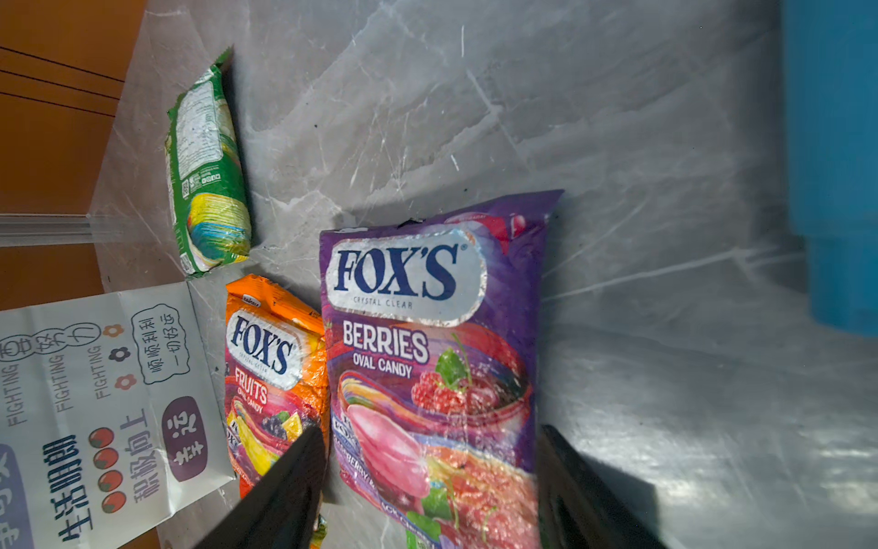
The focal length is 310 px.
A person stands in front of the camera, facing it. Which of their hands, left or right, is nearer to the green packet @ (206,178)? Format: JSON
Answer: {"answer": "right"}
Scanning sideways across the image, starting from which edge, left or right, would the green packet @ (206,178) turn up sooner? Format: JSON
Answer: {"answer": "left"}
